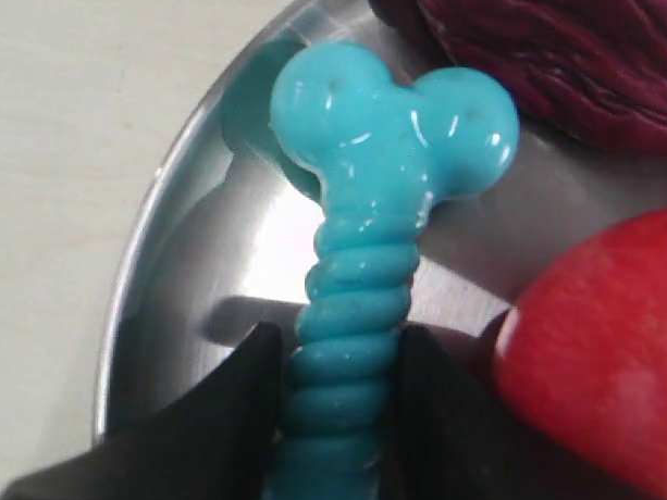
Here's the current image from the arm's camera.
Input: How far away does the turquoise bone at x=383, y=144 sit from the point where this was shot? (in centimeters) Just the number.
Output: 11.2
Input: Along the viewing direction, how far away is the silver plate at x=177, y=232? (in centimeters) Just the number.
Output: 12.7
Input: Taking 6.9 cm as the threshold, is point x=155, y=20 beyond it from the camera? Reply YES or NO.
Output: YES
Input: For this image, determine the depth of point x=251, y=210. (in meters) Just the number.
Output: 0.127
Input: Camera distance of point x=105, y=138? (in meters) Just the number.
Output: 0.139
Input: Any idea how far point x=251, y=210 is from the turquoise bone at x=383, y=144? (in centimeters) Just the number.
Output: 3.6
